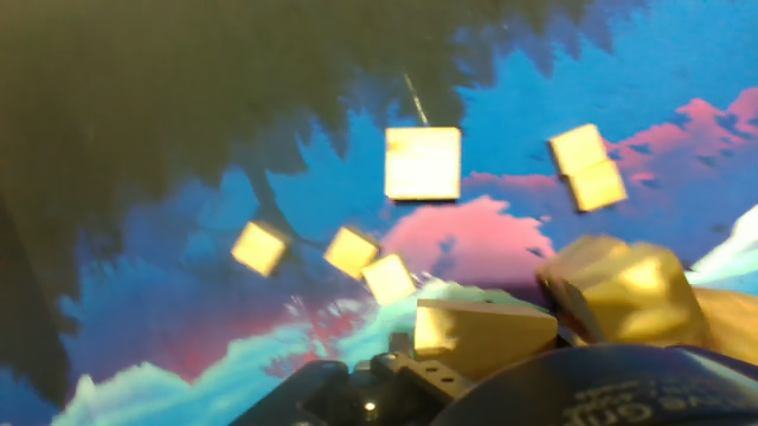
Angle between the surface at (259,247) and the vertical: 86 degrees
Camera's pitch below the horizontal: 83 degrees
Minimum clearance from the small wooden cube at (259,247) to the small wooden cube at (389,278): 6cm
